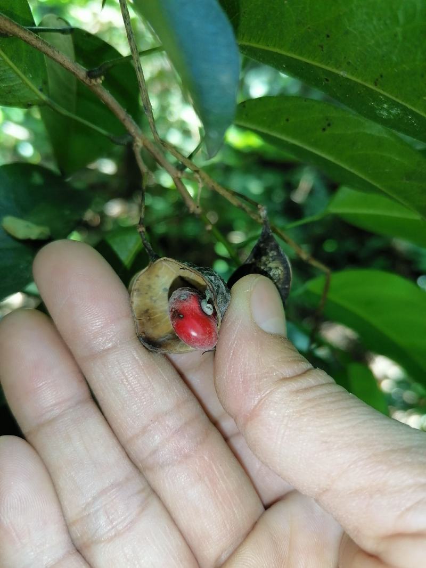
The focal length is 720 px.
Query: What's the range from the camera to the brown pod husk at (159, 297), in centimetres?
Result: around 17.8 cm
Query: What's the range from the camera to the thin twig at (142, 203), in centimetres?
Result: around 15.5 cm
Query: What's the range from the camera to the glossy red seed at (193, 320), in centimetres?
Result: around 15.8 cm
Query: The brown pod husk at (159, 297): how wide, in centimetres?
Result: around 2.3 cm
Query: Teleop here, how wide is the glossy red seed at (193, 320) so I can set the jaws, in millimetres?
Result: around 10 mm
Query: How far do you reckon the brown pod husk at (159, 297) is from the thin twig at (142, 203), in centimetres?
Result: around 3.1 cm
